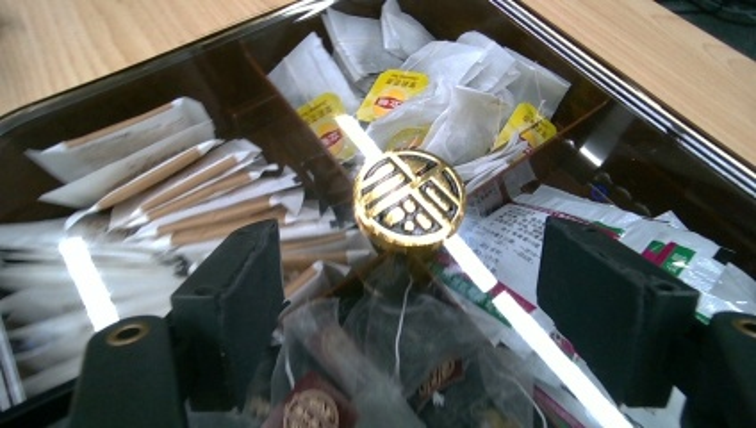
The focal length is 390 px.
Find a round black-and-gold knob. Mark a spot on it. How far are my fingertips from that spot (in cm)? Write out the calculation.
Where the fingertips would meet: at (407, 236), depth ≈ 11.2 cm
Round black-and-gold knob: at (407, 184), depth ≈ 11.3 cm
Ahead = object depth − fingertip depth = 11.3 − 11.2 = 0.1 cm
Right of the fingertips ≈ 0.0 cm
Down from the fingertips ≈ -1.5 cm
Straight-line distance = √(ahead² + right² + down²) = √(0.1² + 0.0² + (-1.5)²) = 1.5 cm
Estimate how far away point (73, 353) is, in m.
0.12
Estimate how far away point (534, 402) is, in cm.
11.3
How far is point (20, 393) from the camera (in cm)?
11.2
